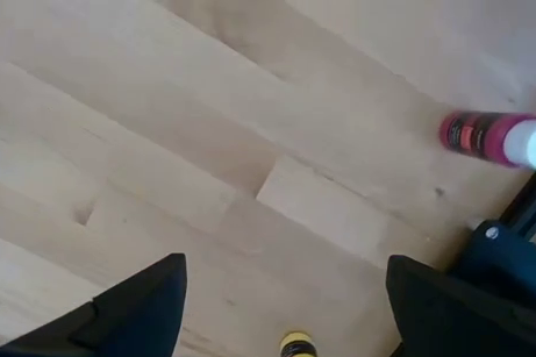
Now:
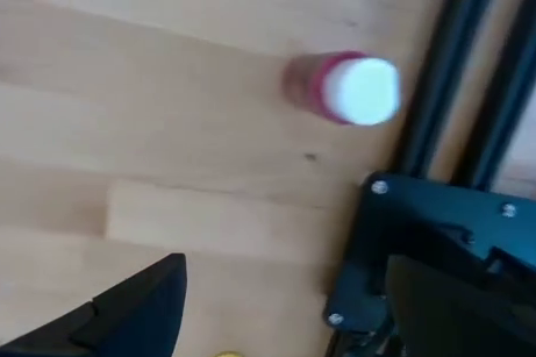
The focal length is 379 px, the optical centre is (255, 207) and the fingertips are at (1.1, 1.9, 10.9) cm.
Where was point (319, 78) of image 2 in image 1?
[503, 129]
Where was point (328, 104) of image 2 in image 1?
[508, 148]
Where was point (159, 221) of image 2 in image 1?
[302, 200]
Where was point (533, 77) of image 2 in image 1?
out of view
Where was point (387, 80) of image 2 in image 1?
out of view
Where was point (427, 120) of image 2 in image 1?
out of view
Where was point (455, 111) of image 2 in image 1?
out of view
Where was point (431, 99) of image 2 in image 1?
out of view
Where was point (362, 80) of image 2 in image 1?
out of view
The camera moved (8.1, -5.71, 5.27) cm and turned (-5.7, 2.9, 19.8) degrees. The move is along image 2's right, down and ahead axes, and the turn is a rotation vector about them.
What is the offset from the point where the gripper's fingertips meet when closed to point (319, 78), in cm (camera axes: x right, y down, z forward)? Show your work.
In image 1: (503, 129)
Lens distortion: small
Without the rotation = (503, 129) rotated by (5.7, -2.9, -19.8) degrees = (438, 15)
Disparity in x = 438 - 319 = 119 px
Pixels from centre = 438 - 255 = 183 px
Depth = (focal length * move right - pixels from centre * move ahead) / disparity = (379 * 8.1 - 183 * 5.27) / 119 = (3069.9 - 964.41) / 119 = 2105.49 / 119 = 17.7 cm
Right of the camera = (x - centre x) * depth / focal length = (319 - 255) * 17.7 / 379 = 3.0 cm
Down from the camera = (y - centre y) * depth / focal length = (78 - 207) * 17.7 / 379 = -6.0 cm
From the fingertips = (right, down, depth) - fingertips = (3.0, -6.0, 17.7) - (1.1, 1.9, 10.9) = (1.9, -7.9, 6.8) cm
Between the fingers? no
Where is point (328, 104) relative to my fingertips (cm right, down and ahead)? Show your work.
In image 1: (508, 148)
Lens distortion: small
Without the rotation = (508, 148) rotated by (5.7, -2.9, -19.8) degrees = (448, 32)
Disparity in x = 448 - 328 = 120 px
Pixels from centre = 448 - 255 = 193 px
Depth = (focal length * move right - pixels from centre * move ahead) / disparity = (379 * 8.1 - 193 * 5.27) / 120 = (3069.9 - 1017.11) / 120 = 2052.79 / 120 = 17.1 cm
Right of the camera = (x - centre x) * depth / focal length = (328 - 255) * 17.1 / 379 = 3.3 cm
Down from the camera = (y - centre y) * depth / focal length = (104 - 207) * 17.1 / 379 = -4.6 cm
From the fingertips = (right, down, depth) - fingertips = (3.3, -4.6, 17.1) - (1.1, 1.9, 10.9) = (2.2, -6.5, 6.2) cm
Between the fingers? no
